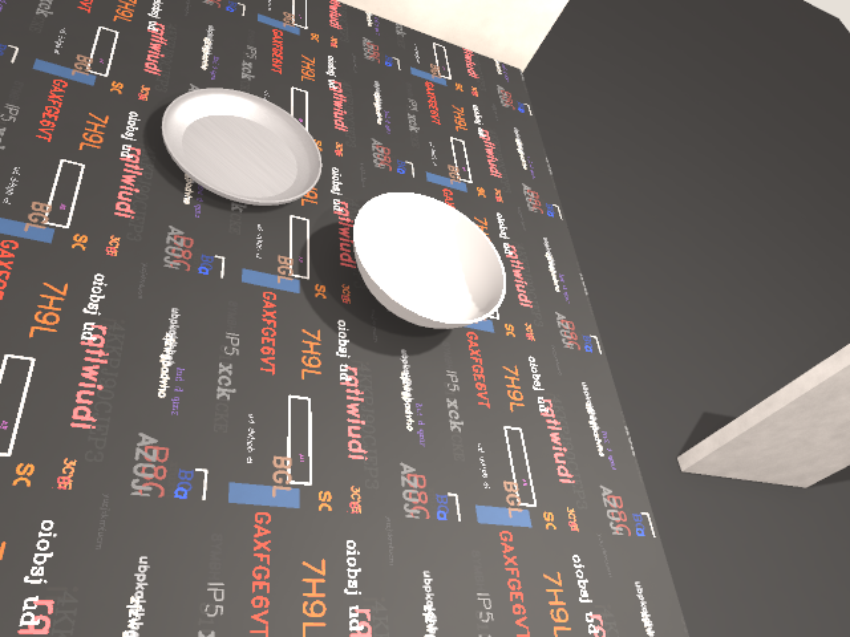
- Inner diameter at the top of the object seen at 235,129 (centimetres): 15.7
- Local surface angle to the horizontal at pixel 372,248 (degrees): 42
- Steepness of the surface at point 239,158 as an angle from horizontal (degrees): 0
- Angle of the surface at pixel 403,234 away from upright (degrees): 45
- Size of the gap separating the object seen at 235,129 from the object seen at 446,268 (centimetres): 6.6
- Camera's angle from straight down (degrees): 46
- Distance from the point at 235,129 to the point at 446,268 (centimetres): 26.6
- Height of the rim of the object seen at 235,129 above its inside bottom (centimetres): 1.6
